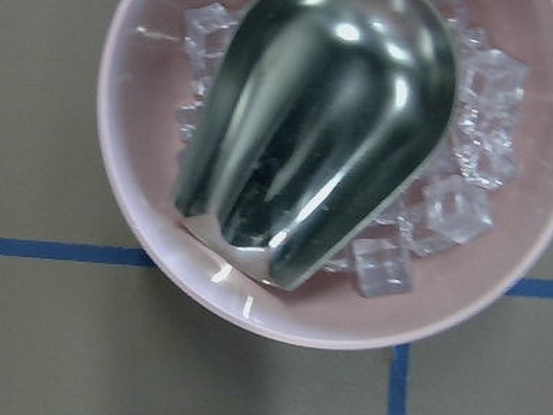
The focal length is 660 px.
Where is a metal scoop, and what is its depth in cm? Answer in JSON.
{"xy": [329, 105], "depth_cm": 27.9}
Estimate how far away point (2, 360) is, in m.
0.384
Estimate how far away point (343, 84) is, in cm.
27.5
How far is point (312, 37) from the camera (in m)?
0.273
